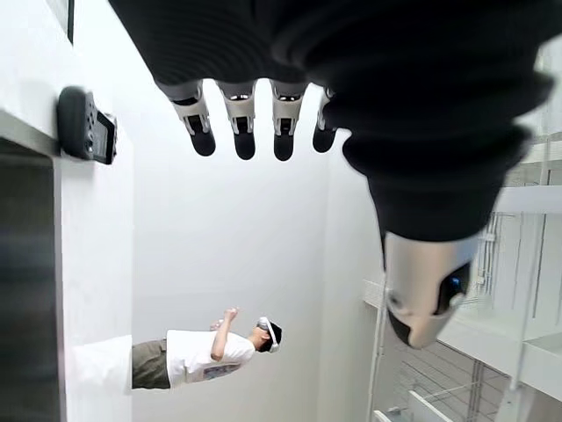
What is the distance between the camera and the surface at (104,200)?
65.3 cm
Tell me the distance from the camera to the surface at (230,64).
6.7 cm
What depth does the camera see the surface at (194,58) at?
6.6 cm
Compute the depth of the surface at (262,46) in camera coordinates.
6.0 cm
What is the depth value of the surface at (427,336)?
9.8 cm
How far is the surface at (83,237) from me, looking through this camera?
48.2 cm
how far away is the surface at (469,260) from the camera in this shot
7.6 cm
